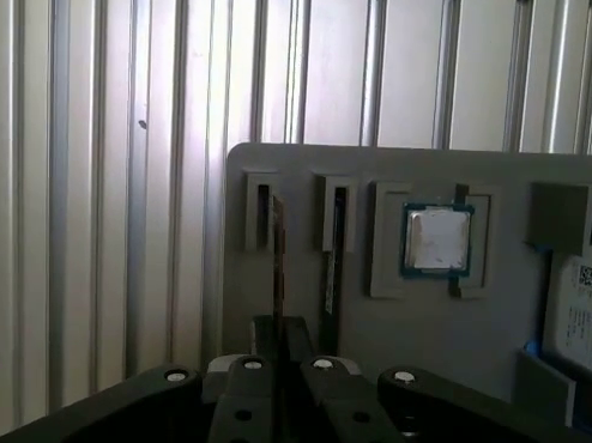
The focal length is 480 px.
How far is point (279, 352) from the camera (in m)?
0.141
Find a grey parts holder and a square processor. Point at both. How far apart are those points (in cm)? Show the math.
Grey parts holder: pixel (461, 328), depth ≈ 25.0 cm
Square processor: pixel (435, 229), depth ≈ 23.2 cm
Gap in the image plane ≈ 5.8 cm
Depth gap = 25.0 - 23.2 = 1.8 cm
Distance = √(gap in the image plane² + depth gap²) = √(5.8² + 1.8²) = 6.1 cm
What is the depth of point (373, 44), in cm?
24.2
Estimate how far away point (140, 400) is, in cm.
9.8
